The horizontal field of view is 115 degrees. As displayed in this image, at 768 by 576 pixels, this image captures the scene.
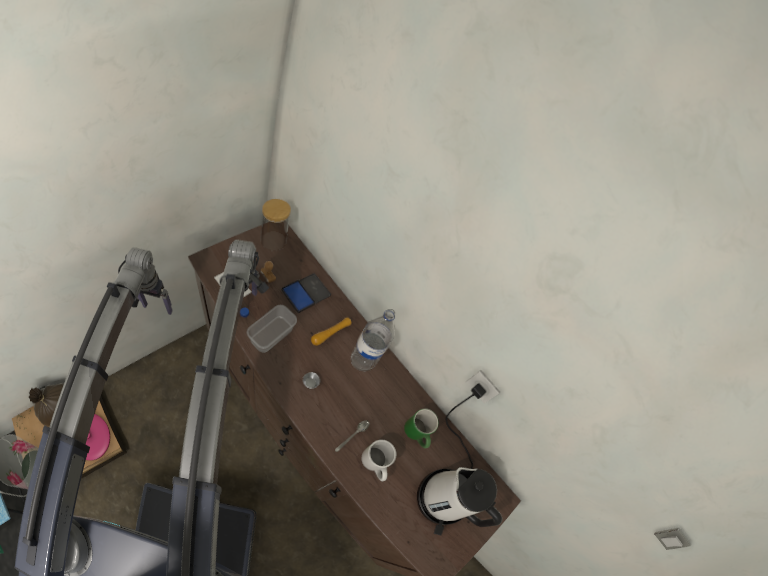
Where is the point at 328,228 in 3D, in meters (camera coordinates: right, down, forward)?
(-0.187, -0.201, 1.268)

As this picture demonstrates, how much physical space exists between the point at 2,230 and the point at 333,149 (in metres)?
1.060

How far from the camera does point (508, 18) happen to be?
0.526 metres

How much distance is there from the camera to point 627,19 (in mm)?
386

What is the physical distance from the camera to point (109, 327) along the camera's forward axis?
71.0cm

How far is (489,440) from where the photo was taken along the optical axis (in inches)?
43.12

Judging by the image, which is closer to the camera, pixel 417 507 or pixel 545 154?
pixel 545 154

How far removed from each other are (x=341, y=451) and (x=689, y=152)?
1.102 m

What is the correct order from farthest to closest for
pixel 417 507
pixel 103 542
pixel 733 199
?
pixel 417 507, pixel 103 542, pixel 733 199

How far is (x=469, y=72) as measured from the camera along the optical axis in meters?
0.640

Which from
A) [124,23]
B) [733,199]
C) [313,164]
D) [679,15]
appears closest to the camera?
[679,15]

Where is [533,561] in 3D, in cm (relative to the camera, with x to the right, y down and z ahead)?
(61.8, 113.1, 120.8)

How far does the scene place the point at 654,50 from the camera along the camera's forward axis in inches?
15.03

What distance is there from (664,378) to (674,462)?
237 mm

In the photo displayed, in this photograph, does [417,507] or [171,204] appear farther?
[171,204]

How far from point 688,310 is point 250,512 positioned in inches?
61.63

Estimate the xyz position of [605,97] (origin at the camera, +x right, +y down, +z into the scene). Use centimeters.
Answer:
(35.0, -30.1, 47.9)

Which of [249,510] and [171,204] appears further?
[249,510]

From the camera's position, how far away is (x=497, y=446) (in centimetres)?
107.7

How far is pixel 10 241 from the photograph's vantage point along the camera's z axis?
752 millimetres

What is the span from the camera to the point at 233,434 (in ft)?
5.468

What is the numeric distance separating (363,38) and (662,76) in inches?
26.28

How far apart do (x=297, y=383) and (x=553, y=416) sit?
0.747 metres
